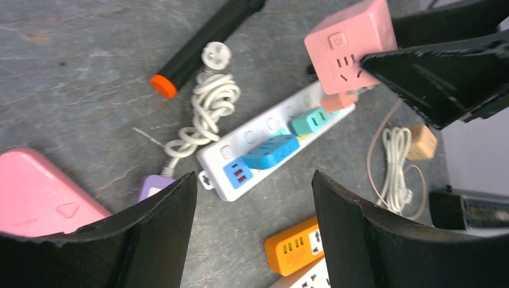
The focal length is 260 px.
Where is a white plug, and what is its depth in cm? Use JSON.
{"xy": [216, 55], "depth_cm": 32.8}
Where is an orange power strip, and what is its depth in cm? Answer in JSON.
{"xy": [294, 248], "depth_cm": 37.4}
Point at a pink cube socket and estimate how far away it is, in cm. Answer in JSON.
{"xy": [354, 33], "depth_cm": 20.4}
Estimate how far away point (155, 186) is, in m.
0.290
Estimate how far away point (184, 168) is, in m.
0.339
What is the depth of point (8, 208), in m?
0.220
